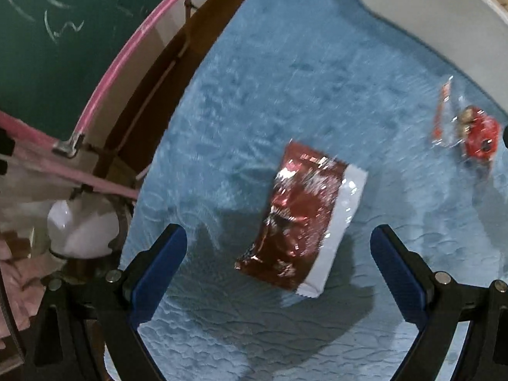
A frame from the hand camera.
<question>The dark-red packet: how wide?
a) 8.1 inches b) 3.8 inches c) 1.8 inches d) 17.5 inches</question>
<answer>c)</answer>
<question>I want to know how far the dark-red packet is from the camera.
a) 4.9 inches b) 2.4 inches c) 3.4 inches</question>
<answer>a)</answer>
